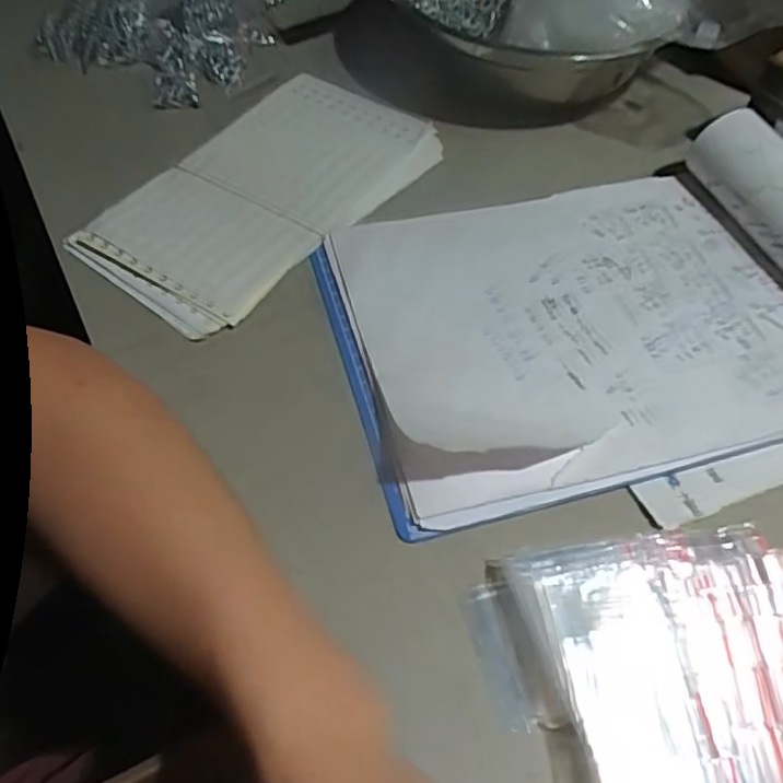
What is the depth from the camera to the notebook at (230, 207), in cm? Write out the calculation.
Opposite edges: (133, 297), (397, 109)
Physical span across the line of sight ≈ 22.7 cm
Span in pixels = √((397 − 133)² + (297 − 109)²) = 324 px
Focal length ≈ 690 px
Distance from the camera = focal length × physical span ÷ span in pixels = 690 × 22.7 ÷ 324 = 48.3 cm
